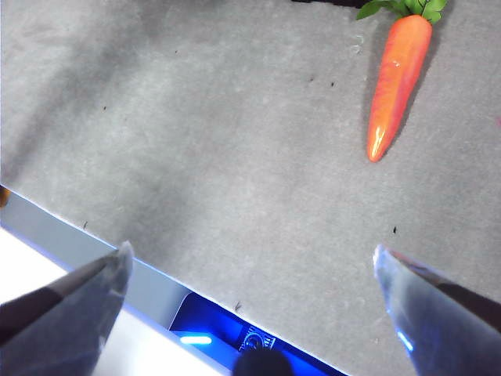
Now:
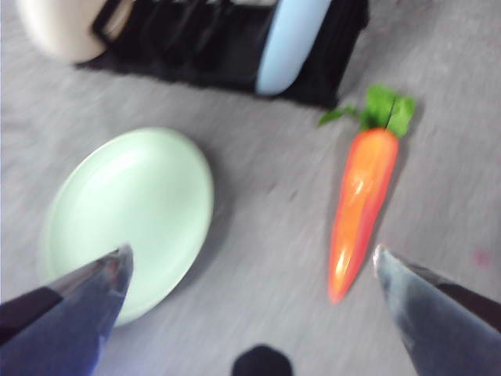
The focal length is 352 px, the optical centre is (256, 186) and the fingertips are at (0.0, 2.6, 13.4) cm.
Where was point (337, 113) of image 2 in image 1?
[374, 6]
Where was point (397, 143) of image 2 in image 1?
[431, 29]
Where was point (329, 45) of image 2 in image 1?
out of view
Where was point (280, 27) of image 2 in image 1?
out of view
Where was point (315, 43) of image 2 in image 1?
out of view
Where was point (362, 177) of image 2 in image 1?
[399, 58]
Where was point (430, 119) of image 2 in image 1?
[461, 11]
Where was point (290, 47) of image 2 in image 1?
out of view
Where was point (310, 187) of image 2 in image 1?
[348, 77]
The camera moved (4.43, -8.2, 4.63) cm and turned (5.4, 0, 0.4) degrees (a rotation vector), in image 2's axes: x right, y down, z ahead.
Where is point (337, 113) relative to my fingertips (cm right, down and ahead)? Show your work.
Same point in image 1: (374, 6)
Lens distortion: small
Without the rotation = (374, 6) rotated by (-5.4, 0, -0.4) degrees = (368, 45)
Parallax in y = 45 − 113 = -68 px
Pixels from centre = 45 − 186 = -141 px
Depth = (focal length × move down − pixels from centre × move ahead) ÷ parallax = (352 × (-8.2) − (-141) × 4.63) ÷ (-68) = (-2886.4 − (-652.83)) ÷ (-68) = -2233.57 ÷ (-68) = 32.8 cm
Right of the camera = (x − centre x) × depth ÷ focal length = (337 − 256) × 32.8 ÷ 352 = 7.5 cm
Down from the camera = (y − centre y) × depth ÷ focal length = (113 − 186) × 32.8 ÷ 352 = -6.8 cm
From the fingertips = (right, down, depth) − fingertips = (7.5, -6.8, 32.8) − (0.0, 2.6, 13.4) = (7.5, -9.4, 19.4) cm
Between the fingers? no
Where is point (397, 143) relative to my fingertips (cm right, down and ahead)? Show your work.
Same point in image 1: (431, 29)
Lens distortion: small
Without the rotation = (431, 29) rotated by (-5.4, 0, -0.4) degrees = (424, 66)
Parallax in y = 66 − 143 = -77 px
Pixels from centre = 66 − 186 = -120 px
Depth = (focal length × move down − pixels from centre × move ahead) ÷ parallax = (352 × (-8.2) − (-120) × 4.63) ÷ (-77) = (-2886.4 − (-555.6)) ÷ (-77) = -2330.8 ÷ (-77) = 30.3 cm
Right of the camera = (x − centre x) × depth ÷ focal length = (397 − 256) × 30.3 ÷ 352 = 12.1 cm
Down from the camera = (y − centre y) × depth ÷ focal length = (143 − 186) × 30.3 ÷ 352 = -3.7 cm
From the fingertips = (right, down, depth) − fingertips = (12.1, -3.7, 30.3) − (0.0, 2.6, 13.4) = (12.1, -6.3, 16.9) cm
Between the fingers? no
